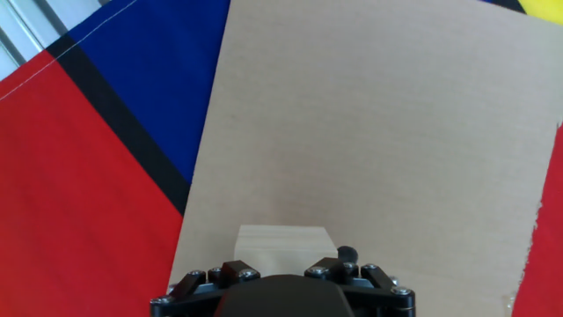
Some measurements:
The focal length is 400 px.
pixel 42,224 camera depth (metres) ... 0.304
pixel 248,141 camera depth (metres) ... 0.315
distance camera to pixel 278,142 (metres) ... 0.317
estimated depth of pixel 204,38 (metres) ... 0.307
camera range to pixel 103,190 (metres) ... 0.307
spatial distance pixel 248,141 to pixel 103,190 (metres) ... 0.118
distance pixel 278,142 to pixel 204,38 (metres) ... 0.098
